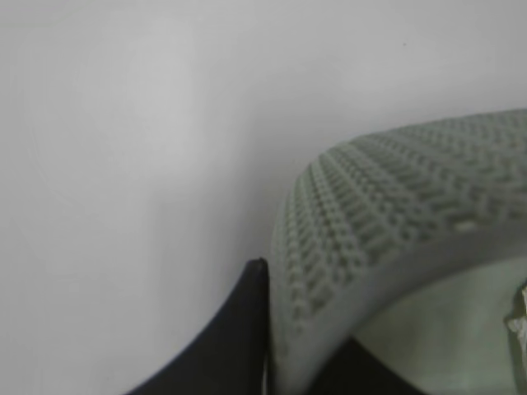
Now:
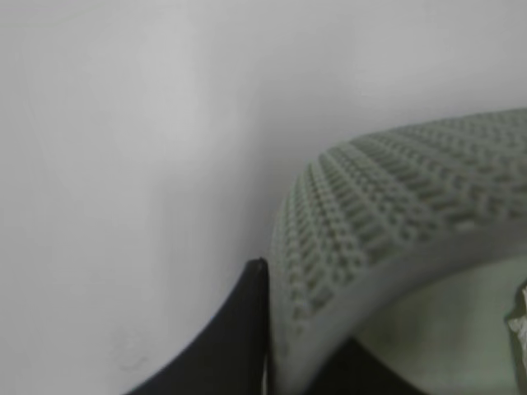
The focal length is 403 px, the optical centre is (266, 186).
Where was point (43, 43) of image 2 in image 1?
[37, 75]
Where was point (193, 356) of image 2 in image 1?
on the gripper
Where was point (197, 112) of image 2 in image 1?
[187, 141]
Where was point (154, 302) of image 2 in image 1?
[144, 329]
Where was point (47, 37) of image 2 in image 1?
[41, 70]
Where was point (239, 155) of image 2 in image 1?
[228, 182]
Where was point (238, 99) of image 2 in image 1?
[227, 129]
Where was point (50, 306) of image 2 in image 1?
[39, 334]
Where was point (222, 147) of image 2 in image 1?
[212, 174]
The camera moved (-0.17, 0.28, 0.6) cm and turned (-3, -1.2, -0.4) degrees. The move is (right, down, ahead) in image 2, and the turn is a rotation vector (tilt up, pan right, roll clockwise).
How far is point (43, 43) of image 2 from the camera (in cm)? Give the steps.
In image 1: (37, 75)
Lens distortion: small
With the camera's turn undone = (37, 75) rotated by (3, 1.2, 0.4) degrees = (45, 52)
Disparity in y = 52 - 43 = 9 px, too small to triangulate
Depth ≈ 21.2 cm
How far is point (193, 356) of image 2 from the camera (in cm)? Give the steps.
In image 1: it moves with the camera, so can't triangulate
Depth ≈ 7.1 cm
